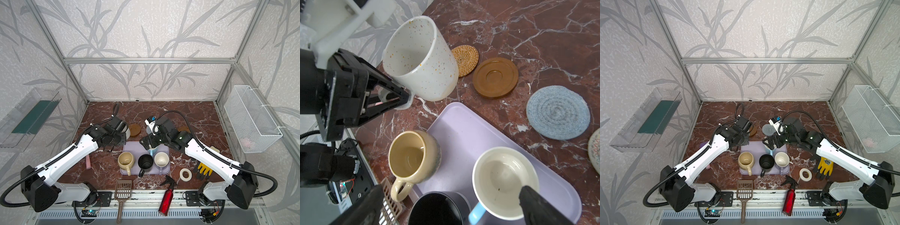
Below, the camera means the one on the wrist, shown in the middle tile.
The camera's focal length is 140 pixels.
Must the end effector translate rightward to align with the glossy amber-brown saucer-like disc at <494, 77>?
Yes.
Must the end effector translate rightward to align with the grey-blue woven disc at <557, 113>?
Yes.
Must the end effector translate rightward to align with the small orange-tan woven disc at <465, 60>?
Yes.
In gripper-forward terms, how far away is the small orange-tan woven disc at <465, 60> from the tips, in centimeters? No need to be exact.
Roughly 36 cm.
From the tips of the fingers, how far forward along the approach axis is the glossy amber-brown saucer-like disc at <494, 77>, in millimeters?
Roughly 288 mm.
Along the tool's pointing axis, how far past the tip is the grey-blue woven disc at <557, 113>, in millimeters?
Roughly 183 mm.
